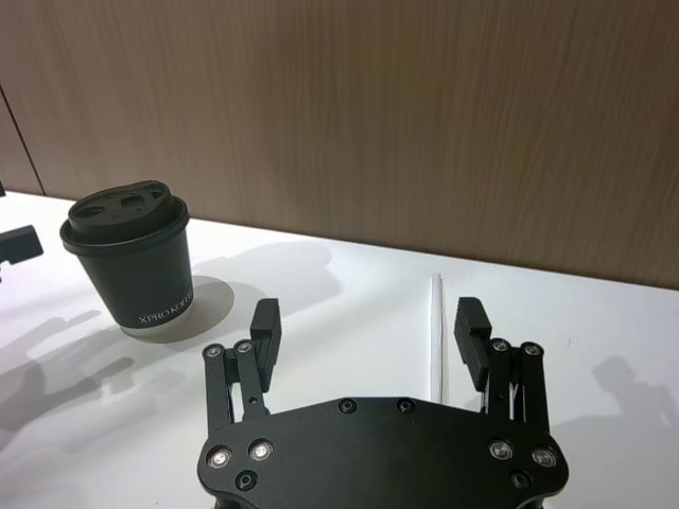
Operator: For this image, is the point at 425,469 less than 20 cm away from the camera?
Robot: Yes.
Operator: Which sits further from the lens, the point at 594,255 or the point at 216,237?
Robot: The point at 216,237.
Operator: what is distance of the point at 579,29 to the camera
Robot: Approx. 30.9 cm.
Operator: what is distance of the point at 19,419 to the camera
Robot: Approx. 27.8 cm.
